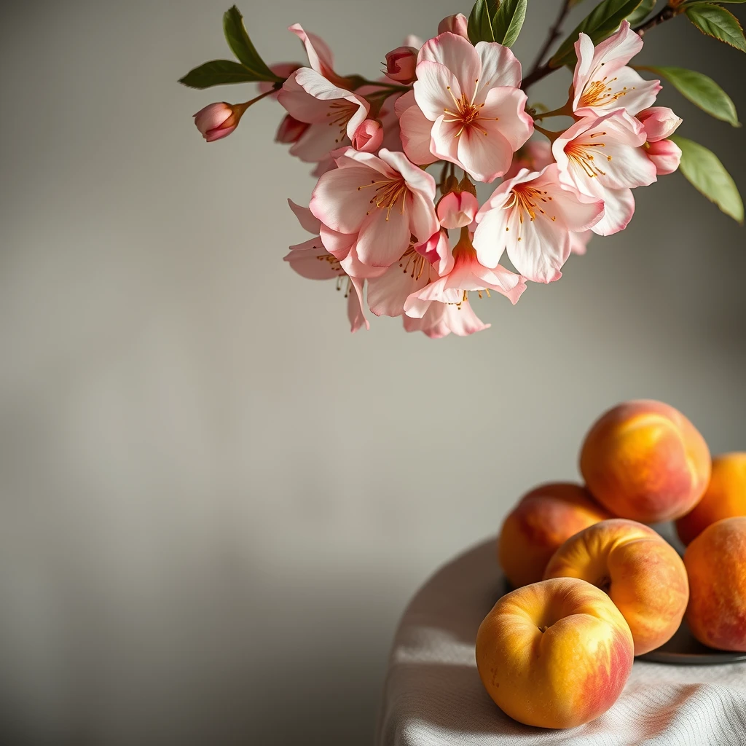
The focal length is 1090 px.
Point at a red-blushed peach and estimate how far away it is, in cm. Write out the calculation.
Location: (555, 653)
Opposite edges: (477, 665), (631, 642)
Apparent size = √((631 − 477)² + (665 − 642)²) = 156 px
Physical size ≈ 6.9 cm
Depth = focal length × physical size / apparent size = 1090 × 6.9 / 156 = 48.2 cm
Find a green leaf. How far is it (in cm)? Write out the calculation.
Location: (701, 92)
Opposite edges: (644, 67), (740, 122)
Apparent size = √((740 − 644)² + (122 − 67)²) = 111 px
Physical size ≈ 5.2 cm
Depth = focal length × physical size / apparent size = 1090 × 5.2 / 111 = 51.1 cm
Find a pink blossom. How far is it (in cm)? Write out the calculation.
Location: (465, 106)
Opposite edges: (454, 33), (476, 178)
Apparent size = √((476 − 454)² + (178 − 33)²) = 147 px
Physical size ≈ 5.8 cm
Depth = focal length × physical size / apparent size = 1090 × 5.8 / 147 = 43.0 cm
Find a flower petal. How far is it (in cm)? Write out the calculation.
Location: (383, 237)
Opposite edges: (369, 264), (398, 206)
Apparent size = √((398 − 369)² + (264 − 206)²) = 65 px
Physical size ≈ 2.7 cm
Depth = focal length × physical size / apparent size = 1090 × 2.7 / 65 = 45.3 cm
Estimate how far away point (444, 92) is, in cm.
43.2
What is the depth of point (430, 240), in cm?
43.7
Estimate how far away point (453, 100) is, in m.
0.432
